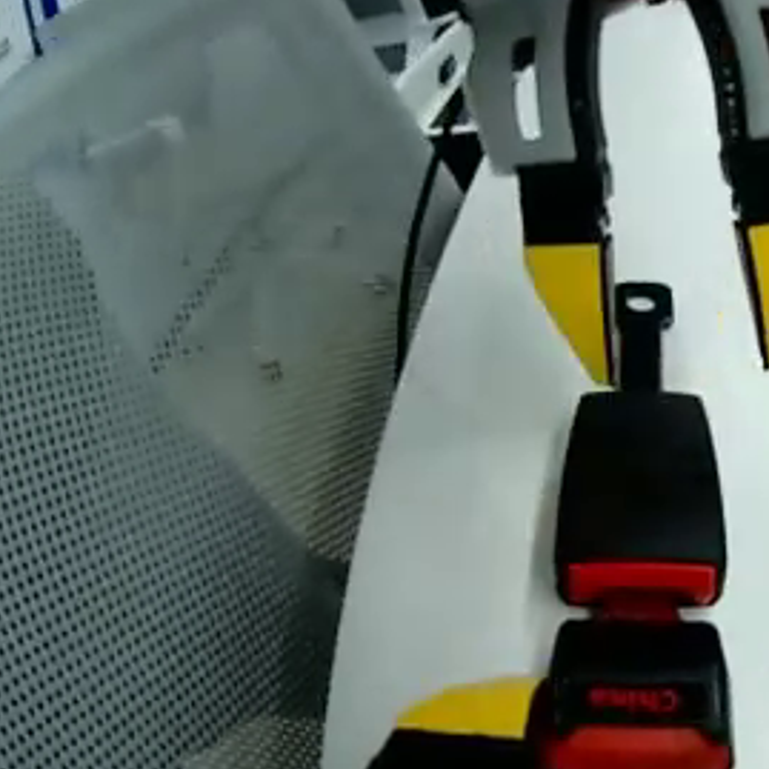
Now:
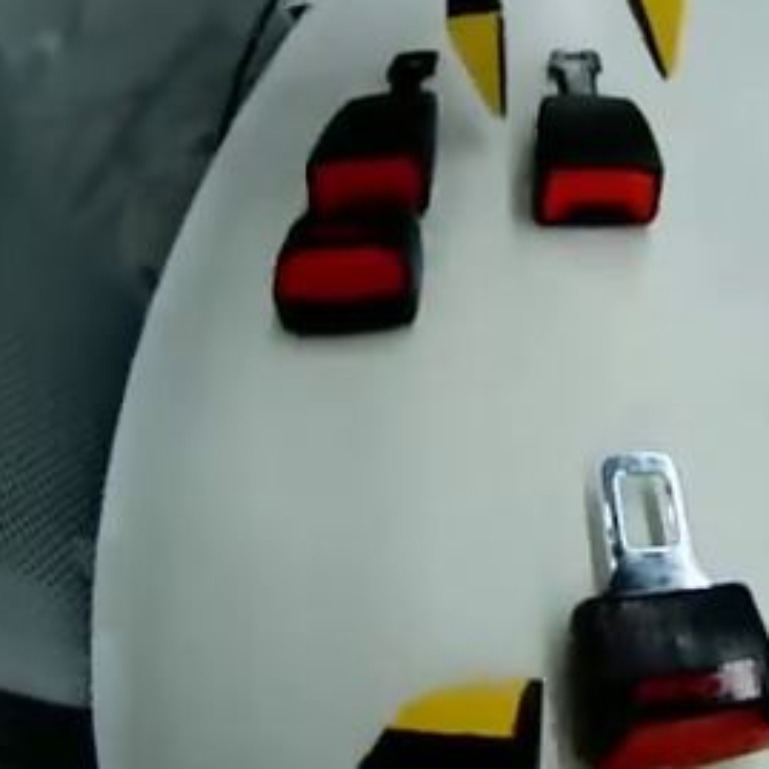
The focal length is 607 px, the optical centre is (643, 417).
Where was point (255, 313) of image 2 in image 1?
hidden
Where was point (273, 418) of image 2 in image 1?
out of view
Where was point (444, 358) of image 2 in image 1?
out of view
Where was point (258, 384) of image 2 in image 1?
out of view
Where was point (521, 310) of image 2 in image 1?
out of view
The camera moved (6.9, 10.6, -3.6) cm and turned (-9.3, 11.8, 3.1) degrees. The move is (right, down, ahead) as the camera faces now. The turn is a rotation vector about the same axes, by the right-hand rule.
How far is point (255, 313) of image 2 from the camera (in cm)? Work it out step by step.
Same point in image 1: hidden, so can't triangulate
Depth: about 19.7 cm
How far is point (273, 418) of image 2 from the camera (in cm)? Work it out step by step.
Same point in image 1: out of view, so can't triangulate
Depth: about 17.9 cm
